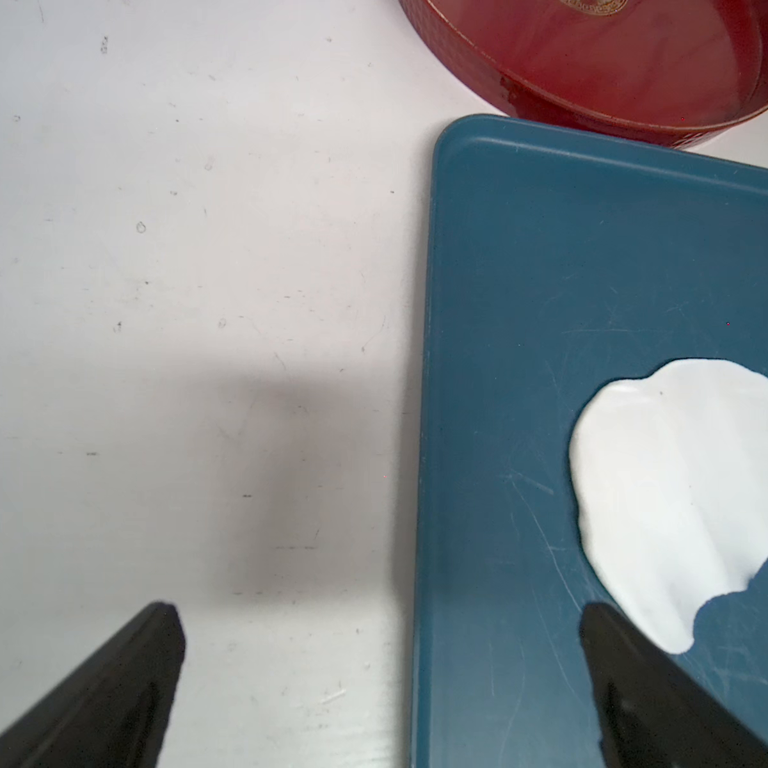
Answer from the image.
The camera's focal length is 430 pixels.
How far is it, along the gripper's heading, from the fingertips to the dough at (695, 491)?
Still 9.0 cm.
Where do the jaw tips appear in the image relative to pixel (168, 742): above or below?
The jaw tips appear above pixel (168, 742) in the image.
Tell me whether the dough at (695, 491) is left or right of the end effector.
Right, that's it.
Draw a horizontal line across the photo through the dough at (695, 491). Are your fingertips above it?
No.
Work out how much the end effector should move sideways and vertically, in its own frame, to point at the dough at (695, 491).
You'd move 14.2 cm to the right and 4.5 cm down.
